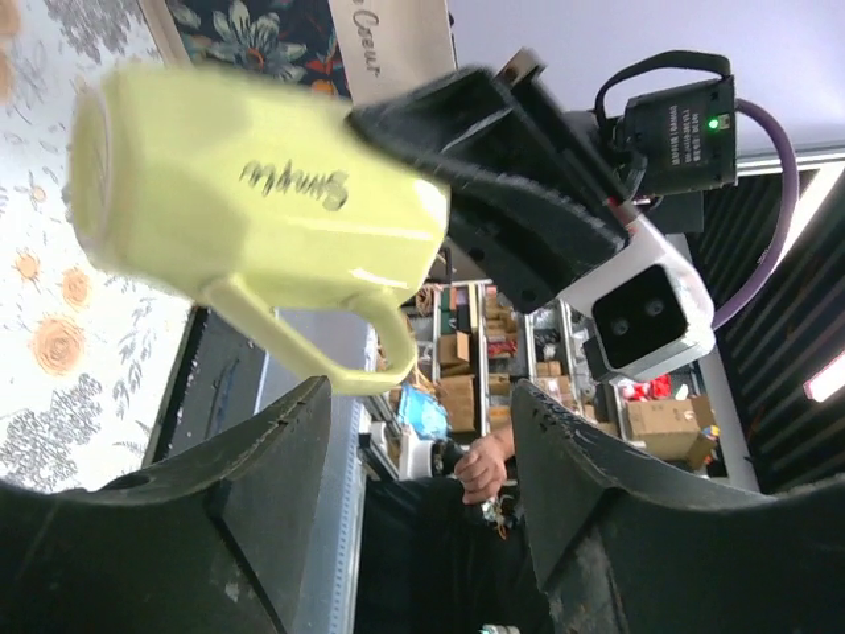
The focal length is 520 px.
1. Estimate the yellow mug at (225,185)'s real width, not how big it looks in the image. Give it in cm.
8.0 cm.
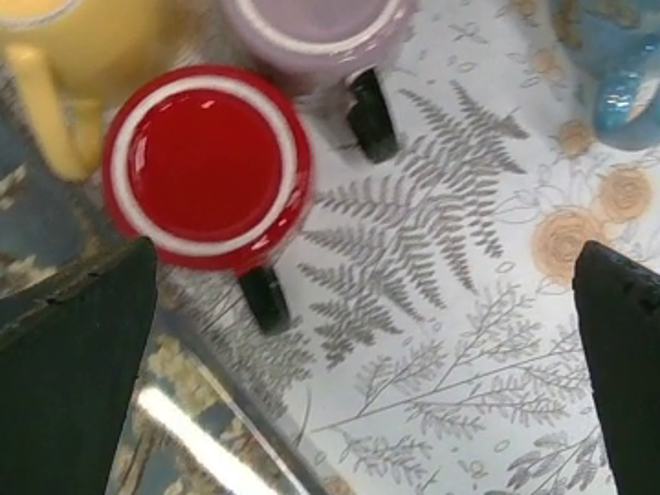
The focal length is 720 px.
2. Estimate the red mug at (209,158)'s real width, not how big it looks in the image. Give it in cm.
8.1 cm.
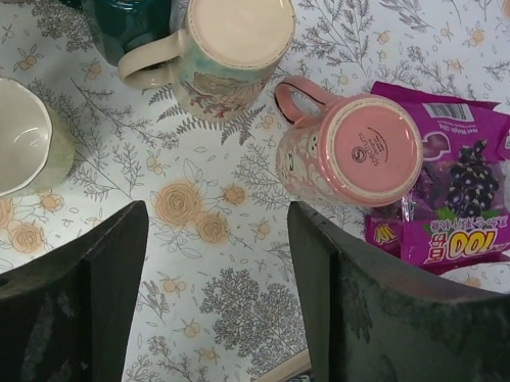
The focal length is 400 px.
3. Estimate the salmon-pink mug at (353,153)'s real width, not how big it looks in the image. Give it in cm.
7.9 cm.
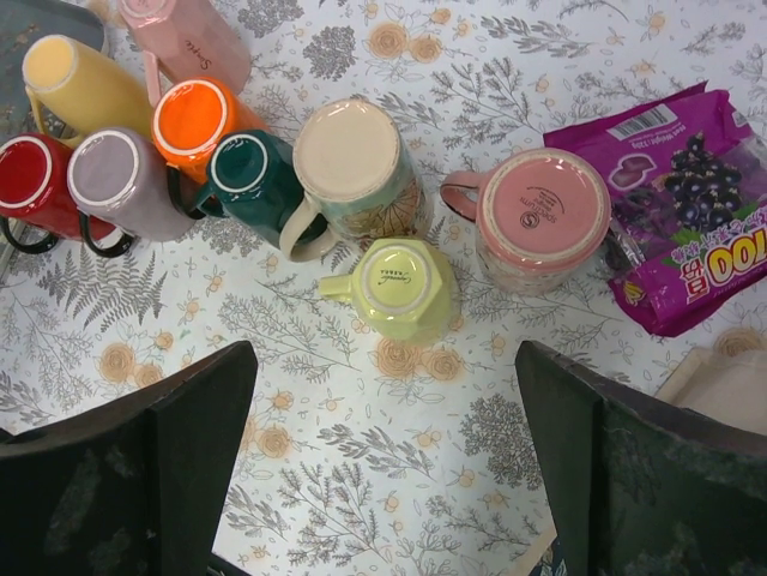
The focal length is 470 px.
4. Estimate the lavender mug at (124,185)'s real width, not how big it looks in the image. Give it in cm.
7.5 cm.
